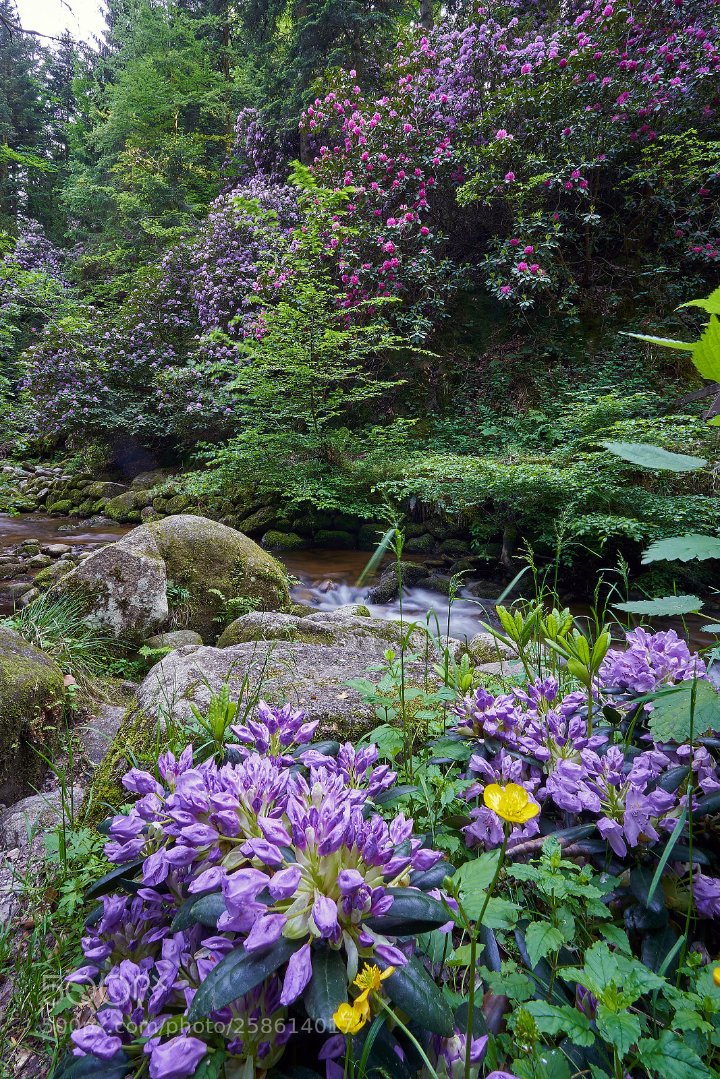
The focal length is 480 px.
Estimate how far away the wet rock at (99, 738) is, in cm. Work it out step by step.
Edge pixels: (120, 706), (93, 764)
Actual span ≈ 33.3 cm
Span in pixels = sqrt((120 - 93)^2 + (764 - 706)^2) = 64 px
Distance = focal length * actual span / span in pixels = 480 * 33.3 / 64 = 249.7 cm
